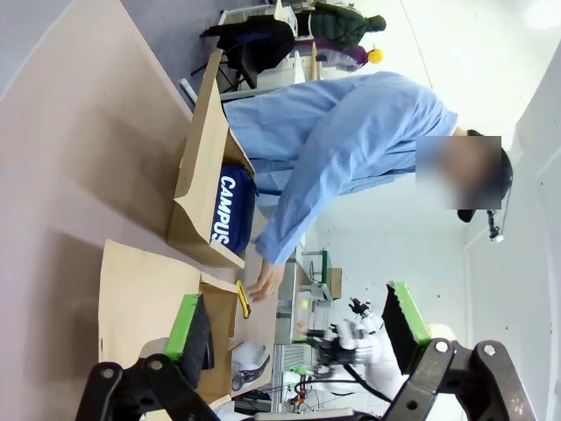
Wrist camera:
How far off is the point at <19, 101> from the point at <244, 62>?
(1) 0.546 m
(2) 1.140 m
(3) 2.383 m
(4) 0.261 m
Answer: (3)
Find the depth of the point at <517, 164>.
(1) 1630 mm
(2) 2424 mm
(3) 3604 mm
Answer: (2)
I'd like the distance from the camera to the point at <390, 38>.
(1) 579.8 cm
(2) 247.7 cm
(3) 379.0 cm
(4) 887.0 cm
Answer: (2)
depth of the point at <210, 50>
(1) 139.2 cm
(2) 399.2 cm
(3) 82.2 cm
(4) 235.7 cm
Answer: (4)
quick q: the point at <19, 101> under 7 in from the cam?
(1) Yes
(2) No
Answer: (2)
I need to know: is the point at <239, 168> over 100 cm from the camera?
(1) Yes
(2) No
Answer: (2)
